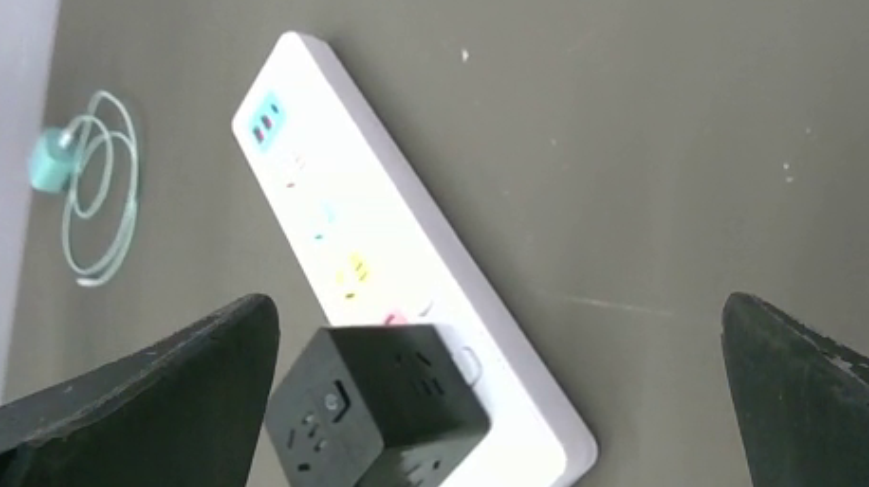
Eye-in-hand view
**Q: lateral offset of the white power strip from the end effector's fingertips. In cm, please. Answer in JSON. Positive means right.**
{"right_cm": -6.3}

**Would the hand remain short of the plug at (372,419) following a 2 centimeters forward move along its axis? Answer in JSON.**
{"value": true}

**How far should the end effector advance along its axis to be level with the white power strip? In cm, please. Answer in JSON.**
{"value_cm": 13.7}

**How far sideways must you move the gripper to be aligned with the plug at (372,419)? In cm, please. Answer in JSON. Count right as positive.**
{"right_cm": -4.9}

